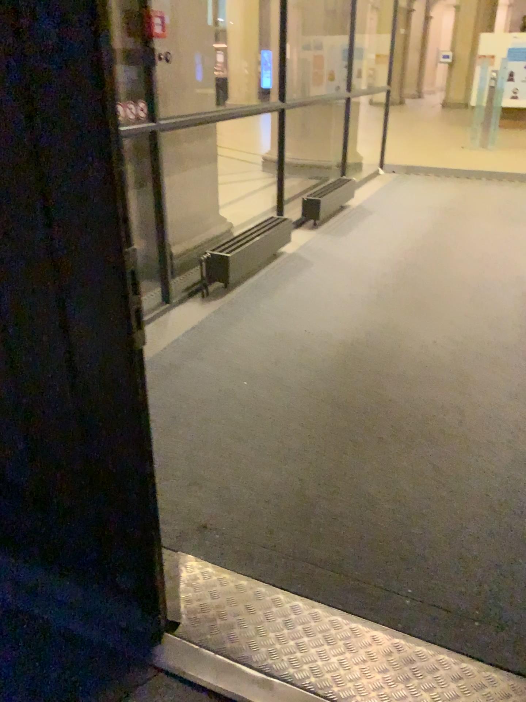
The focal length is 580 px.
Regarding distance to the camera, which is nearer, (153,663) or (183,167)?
(153,663)

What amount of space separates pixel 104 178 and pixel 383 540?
5.00 ft

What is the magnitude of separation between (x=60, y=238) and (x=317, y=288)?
3.13 meters

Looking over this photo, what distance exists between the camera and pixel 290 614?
1.70 m

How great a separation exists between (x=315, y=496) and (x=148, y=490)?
0.98 metres

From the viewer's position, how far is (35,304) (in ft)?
4.06

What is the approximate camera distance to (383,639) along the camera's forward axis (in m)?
1.63

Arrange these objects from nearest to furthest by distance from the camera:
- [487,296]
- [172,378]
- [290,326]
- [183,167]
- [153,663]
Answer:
[153,663]
[172,378]
[290,326]
[487,296]
[183,167]

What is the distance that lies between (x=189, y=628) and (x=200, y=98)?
3.82m

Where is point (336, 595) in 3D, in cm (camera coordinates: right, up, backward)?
(23, -77, -178)

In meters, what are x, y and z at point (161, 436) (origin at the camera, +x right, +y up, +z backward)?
(-0.44, -0.40, -2.54)

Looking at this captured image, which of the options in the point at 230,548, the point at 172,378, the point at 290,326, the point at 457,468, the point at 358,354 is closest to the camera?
the point at 230,548

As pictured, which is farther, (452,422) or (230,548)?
(452,422)

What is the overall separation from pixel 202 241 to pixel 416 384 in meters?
2.31

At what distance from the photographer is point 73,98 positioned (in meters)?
1.01

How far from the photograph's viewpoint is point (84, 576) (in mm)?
1621

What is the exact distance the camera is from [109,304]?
1.14 meters

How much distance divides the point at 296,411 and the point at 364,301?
1.45 metres

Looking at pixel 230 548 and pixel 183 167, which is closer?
pixel 230 548

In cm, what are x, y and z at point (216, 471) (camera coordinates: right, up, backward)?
(-18, -51, -233)

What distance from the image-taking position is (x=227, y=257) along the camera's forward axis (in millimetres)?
4223

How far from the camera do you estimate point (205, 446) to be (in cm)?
248

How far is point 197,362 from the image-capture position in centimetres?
315
